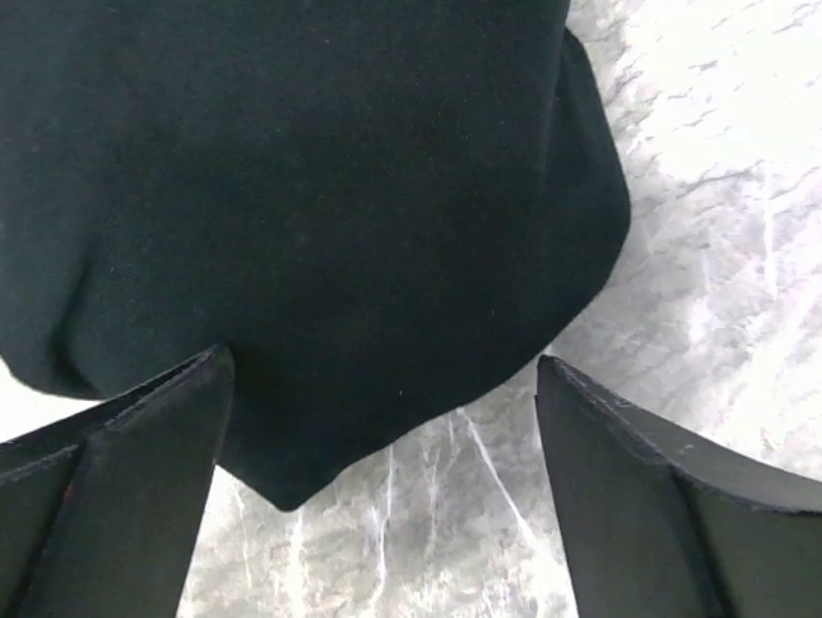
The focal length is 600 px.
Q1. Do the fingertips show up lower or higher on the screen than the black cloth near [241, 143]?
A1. lower

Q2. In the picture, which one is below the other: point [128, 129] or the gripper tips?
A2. the gripper tips

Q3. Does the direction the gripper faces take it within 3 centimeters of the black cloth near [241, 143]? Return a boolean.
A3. false

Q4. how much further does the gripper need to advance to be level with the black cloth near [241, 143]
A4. 2.9 centimeters

